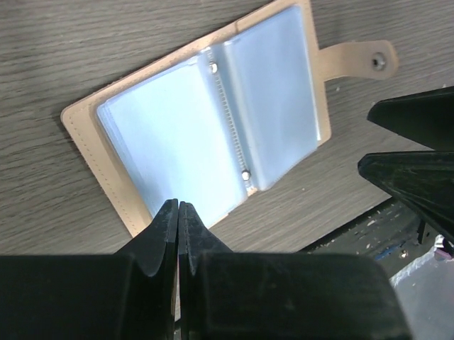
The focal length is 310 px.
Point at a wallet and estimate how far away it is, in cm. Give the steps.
Location: (194, 132)
Opposite edges: (101, 186), (381, 40)
Apparent size = sqrt((381 - 101)^2 + (186 - 40)^2) = 316 px
Physical size ≈ 16.7 cm
Distance from the camera = focal length * physical size / apparent size = 310 * 16.7 / 316 = 16.4 cm
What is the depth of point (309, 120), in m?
0.20
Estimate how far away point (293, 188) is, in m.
0.23
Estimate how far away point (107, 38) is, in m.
0.14
